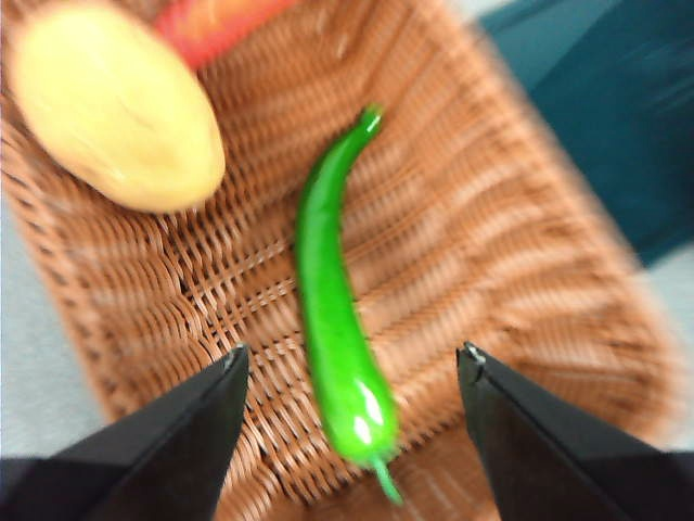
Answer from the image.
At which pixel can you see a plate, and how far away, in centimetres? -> The camera can't see the plate from here.
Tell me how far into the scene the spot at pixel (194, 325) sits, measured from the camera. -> approximately 22.3 cm
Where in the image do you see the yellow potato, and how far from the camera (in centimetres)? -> (114, 110), 18.8 cm
